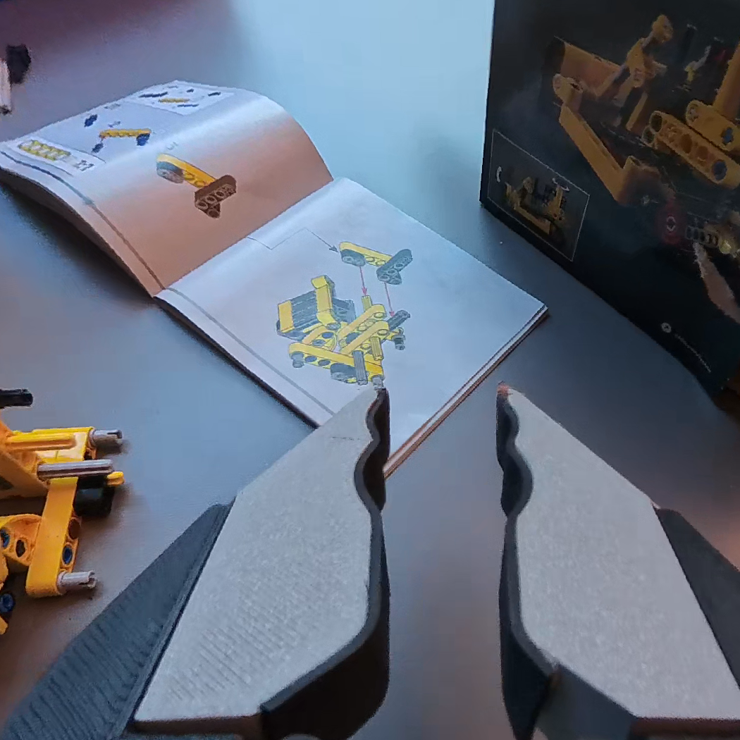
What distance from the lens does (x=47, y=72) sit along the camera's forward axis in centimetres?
34.7

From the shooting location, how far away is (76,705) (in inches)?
2.53

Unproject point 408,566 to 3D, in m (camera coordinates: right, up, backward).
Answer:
(0.013, -0.062, -0.167)

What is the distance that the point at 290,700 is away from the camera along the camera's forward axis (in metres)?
0.062

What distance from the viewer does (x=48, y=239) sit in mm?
266

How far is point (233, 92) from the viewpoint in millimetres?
292

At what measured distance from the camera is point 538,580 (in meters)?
0.075

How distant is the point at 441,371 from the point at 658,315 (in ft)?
0.284

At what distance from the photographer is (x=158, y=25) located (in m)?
0.378

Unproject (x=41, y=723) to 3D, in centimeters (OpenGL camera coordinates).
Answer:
(-3.5, -4.0, -6.3)

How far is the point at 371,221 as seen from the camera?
10.23 inches
